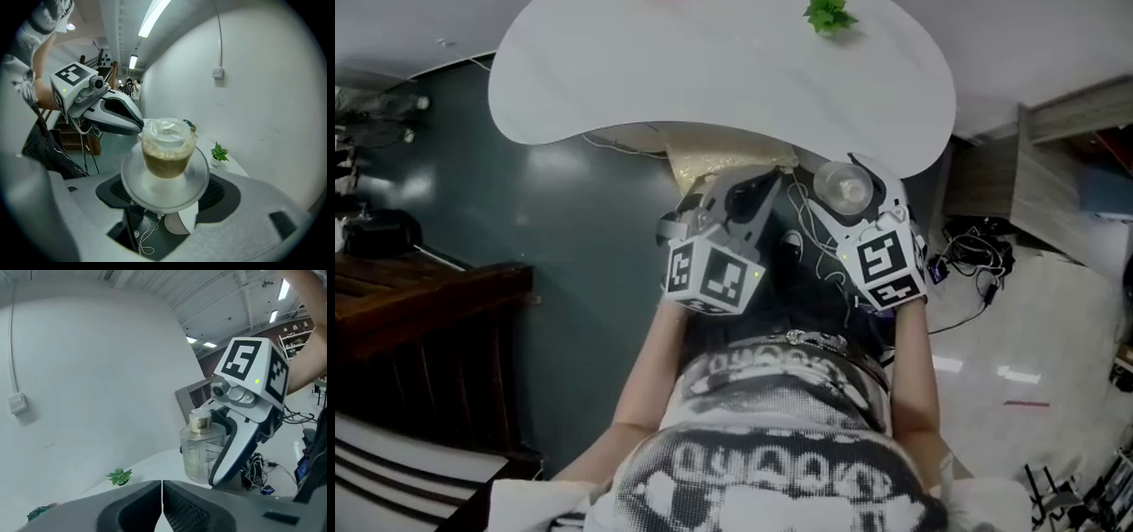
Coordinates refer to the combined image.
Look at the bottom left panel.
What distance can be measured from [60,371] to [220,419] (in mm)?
823

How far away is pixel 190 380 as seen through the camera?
1508 millimetres

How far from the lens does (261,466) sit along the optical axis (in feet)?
2.860

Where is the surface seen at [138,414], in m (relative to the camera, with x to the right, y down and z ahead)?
(-0.185, 0.096, 0.828)

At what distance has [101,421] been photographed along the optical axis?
633 millimetres

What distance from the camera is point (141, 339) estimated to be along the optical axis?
1.084m

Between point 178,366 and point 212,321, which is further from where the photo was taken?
point 212,321

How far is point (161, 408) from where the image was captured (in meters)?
1.007

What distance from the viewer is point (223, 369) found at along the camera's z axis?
0.155 metres

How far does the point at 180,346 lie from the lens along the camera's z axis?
160.2 cm

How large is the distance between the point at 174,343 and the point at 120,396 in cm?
112.3

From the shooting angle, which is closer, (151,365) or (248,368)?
(248,368)

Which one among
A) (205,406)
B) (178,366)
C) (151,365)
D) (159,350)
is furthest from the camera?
(178,366)

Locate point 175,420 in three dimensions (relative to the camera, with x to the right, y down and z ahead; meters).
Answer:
(0.118, 0.185, 1.086)

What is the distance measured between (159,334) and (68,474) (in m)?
1.549

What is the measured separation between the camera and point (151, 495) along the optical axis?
0.073m

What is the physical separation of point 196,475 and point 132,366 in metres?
0.927
